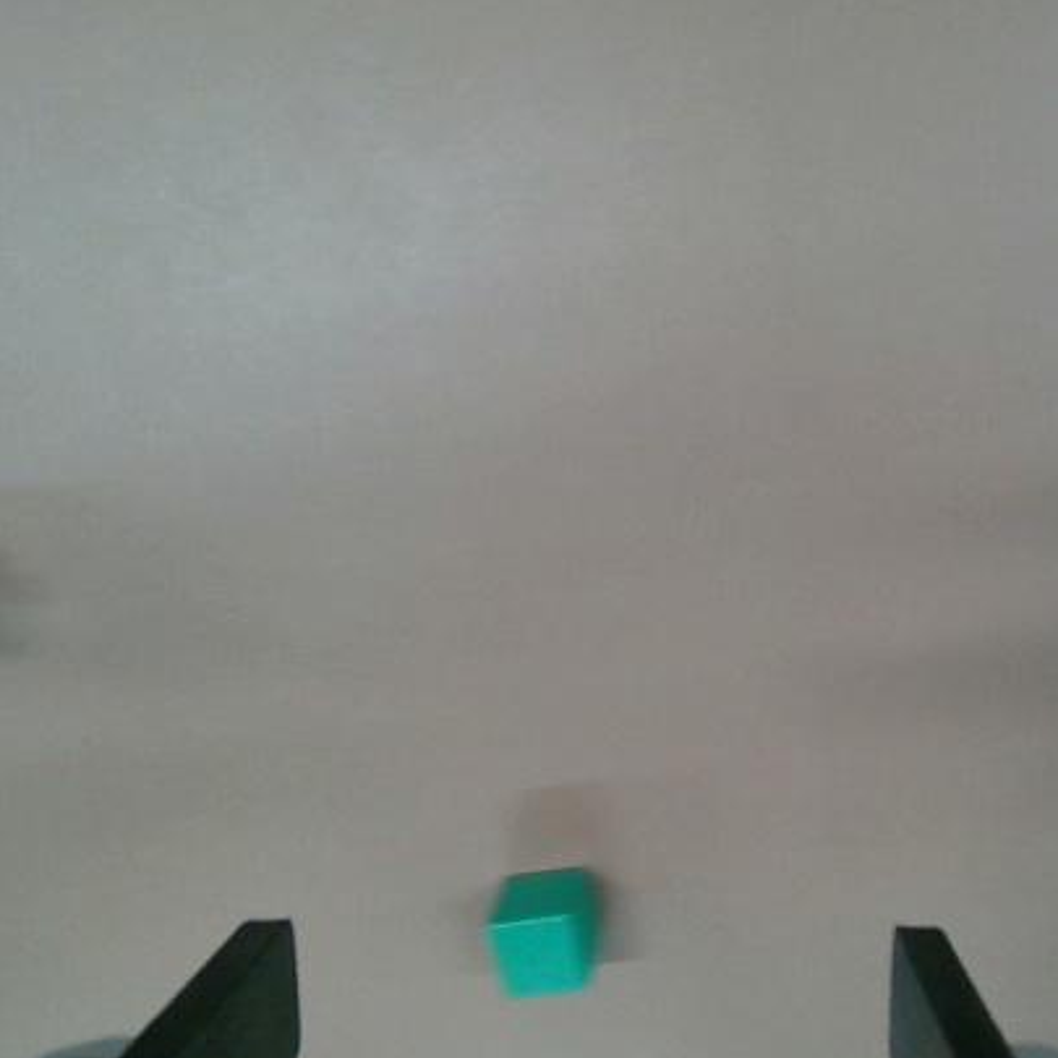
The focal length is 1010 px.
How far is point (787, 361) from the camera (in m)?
0.505
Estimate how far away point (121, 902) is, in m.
0.627
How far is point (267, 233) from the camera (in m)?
0.506
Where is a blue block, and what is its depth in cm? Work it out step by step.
Pixel: (542, 931)
Edges: (537, 874), (551, 991)
Apparent size = sqrt((551 - 537)**2 + (991 - 874)**2) = 118 px
Physical size ~ 6.5 cm
Depth = focal length * physical size / apparent size = 1010 * 6.5 / 118 = 55.6 cm
